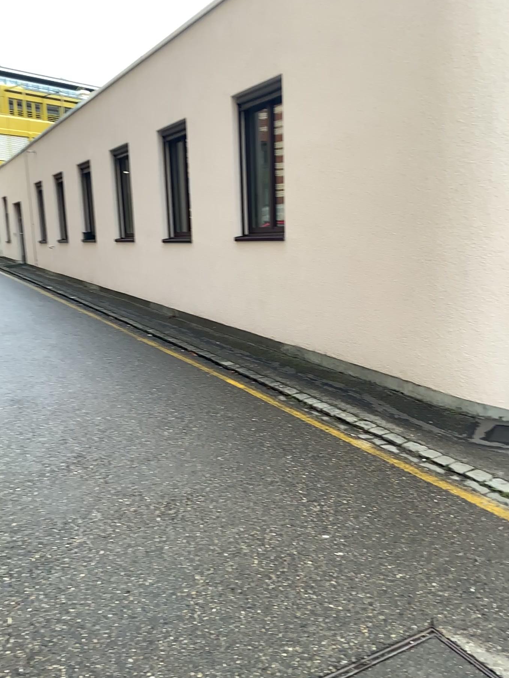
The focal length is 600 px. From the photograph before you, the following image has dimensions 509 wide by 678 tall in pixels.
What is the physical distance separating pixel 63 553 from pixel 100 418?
1.95 meters

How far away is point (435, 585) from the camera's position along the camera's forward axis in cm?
263

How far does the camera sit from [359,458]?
13.4ft

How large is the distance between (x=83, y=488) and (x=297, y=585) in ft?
4.91

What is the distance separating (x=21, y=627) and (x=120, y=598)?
384 mm

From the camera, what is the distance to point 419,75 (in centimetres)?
473

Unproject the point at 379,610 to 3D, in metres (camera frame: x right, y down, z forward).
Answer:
(0.51, 1.11, 2.45)

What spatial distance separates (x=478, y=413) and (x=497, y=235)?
139 cm

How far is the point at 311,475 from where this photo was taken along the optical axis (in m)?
3.79

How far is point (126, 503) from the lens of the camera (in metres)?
3.35

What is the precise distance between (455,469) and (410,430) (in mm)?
705

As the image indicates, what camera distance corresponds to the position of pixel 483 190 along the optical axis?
450cm

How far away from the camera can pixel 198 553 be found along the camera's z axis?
285 cm

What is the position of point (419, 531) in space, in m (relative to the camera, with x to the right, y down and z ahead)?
(0.85, 1.00, 3.10)

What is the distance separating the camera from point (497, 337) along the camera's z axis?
4.58 metres

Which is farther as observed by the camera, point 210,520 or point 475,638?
point 210,520

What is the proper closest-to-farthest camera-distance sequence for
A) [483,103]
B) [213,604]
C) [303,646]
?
[303,646] < [213,604] < [483,103]

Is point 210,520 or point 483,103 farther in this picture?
point 483,103

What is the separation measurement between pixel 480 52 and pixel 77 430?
407 centimetres

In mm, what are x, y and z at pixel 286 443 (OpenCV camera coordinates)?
(230, 758, 4313)

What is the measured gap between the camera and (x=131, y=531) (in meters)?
3.04

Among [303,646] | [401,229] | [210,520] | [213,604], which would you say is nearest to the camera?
[303,646]

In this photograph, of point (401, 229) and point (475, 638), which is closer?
point (475, 638)
